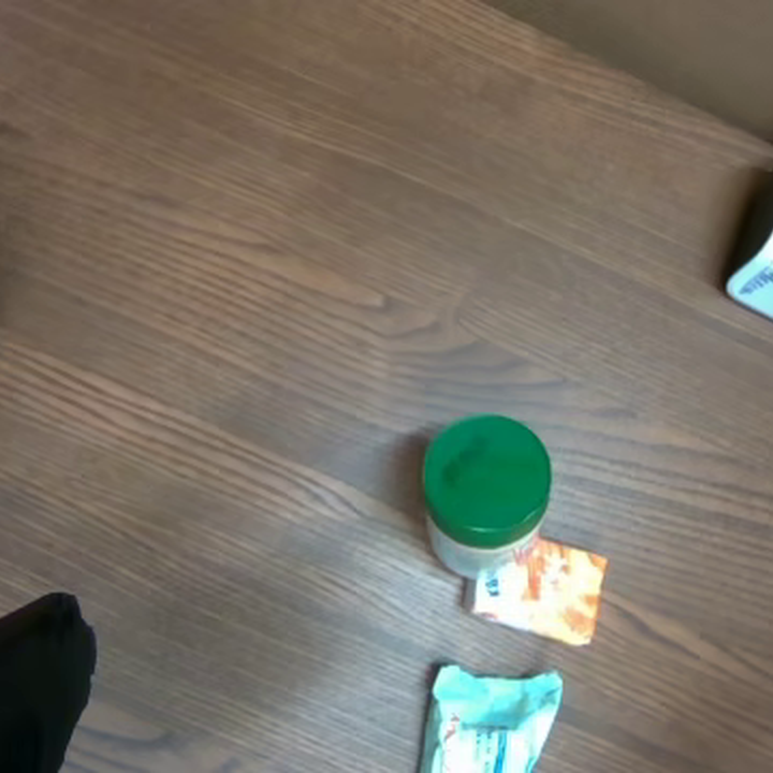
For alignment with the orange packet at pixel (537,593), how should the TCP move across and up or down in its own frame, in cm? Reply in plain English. The gripper should go 6.4 cm right and 21.4 cm down.
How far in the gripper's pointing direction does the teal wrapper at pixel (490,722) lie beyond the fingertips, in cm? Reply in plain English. Close to 19.3 cm.
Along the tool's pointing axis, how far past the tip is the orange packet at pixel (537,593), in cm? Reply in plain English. Approx. 24.1 cm.
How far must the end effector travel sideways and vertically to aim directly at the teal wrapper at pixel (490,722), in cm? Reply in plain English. About 3.5 cm right and 26.3 cm down.
